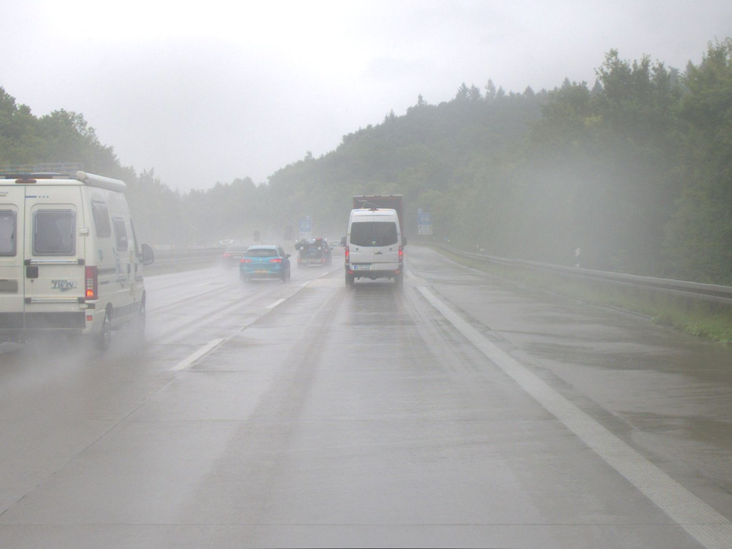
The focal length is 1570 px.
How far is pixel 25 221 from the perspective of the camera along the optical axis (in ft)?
65.8

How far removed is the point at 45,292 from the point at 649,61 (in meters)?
53.1

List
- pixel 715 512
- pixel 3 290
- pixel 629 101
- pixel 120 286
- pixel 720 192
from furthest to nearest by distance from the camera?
pixel 629 101, pixel 720 192, pixel 120 286, pixel 3 290, pixel 715 512

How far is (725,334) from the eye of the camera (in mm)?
24298

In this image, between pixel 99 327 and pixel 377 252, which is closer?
pixel 99 327

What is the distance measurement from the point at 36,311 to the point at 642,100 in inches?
2068

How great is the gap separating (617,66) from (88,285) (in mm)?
53133

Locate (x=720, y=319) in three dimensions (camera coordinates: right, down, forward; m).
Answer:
(6.16, 0.78, 27.22)

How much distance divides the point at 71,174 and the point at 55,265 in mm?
1200

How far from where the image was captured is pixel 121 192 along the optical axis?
22.9 m

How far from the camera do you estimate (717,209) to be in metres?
44.7

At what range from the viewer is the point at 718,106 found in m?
43.1

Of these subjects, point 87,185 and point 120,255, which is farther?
point 120,255

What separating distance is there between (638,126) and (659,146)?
1.34 m

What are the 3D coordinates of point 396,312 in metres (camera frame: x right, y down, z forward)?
(1.03, 1.25, 52.07)

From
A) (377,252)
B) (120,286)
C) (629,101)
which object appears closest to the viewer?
(120,286)

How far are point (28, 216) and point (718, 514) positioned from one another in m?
12.8

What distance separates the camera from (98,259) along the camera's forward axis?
20.2 metres

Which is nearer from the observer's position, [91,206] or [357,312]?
[91,206]

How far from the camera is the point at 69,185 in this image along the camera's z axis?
793 inches

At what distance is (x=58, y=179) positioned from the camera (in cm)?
2027

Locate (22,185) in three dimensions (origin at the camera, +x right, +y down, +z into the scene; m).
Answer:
(-4.39, -1.14, 20.05)

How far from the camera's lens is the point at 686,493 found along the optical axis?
9.88 metres
